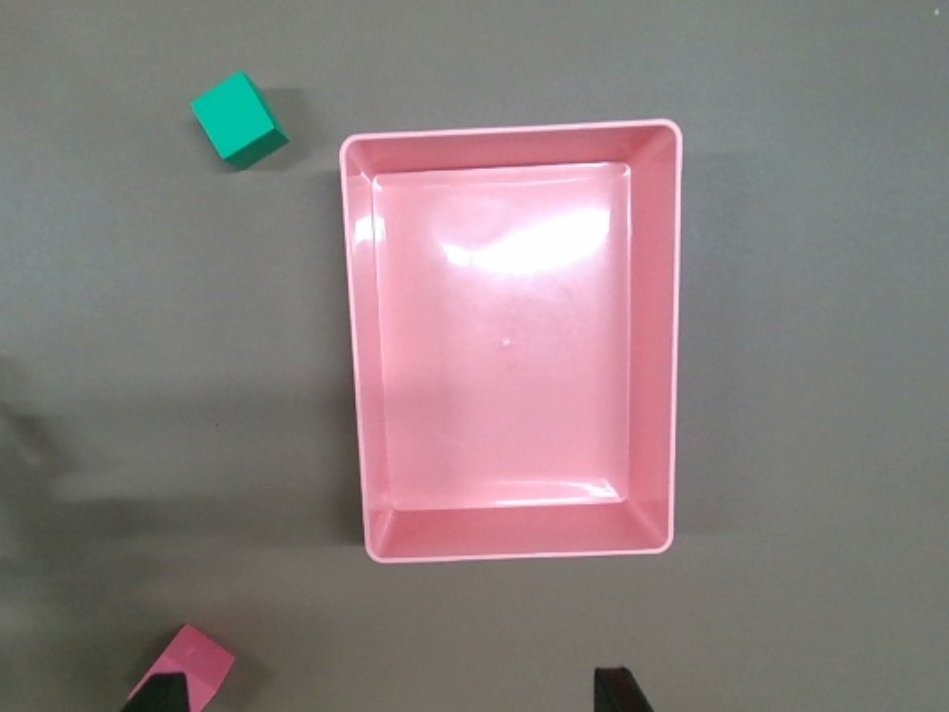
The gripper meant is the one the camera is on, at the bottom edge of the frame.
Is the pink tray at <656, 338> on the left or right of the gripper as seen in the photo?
Going by the photo, right.
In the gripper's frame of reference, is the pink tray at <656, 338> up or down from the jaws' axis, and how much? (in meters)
It's 0.087 m up in the gripper's frame.
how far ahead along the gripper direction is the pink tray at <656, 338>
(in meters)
The pink tray at <656, 338>: 0.377 m.
